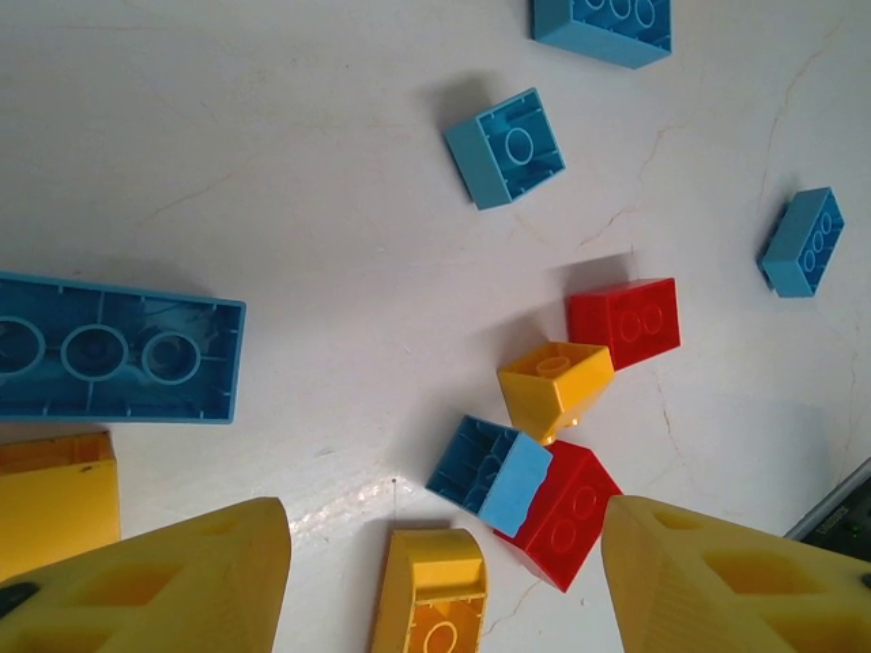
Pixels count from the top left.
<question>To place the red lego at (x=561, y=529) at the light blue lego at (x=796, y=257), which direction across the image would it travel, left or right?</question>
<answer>right</answer>
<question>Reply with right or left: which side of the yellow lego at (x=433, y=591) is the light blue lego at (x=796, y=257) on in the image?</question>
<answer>right</answer>
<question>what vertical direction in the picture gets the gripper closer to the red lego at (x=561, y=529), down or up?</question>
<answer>down</answer>
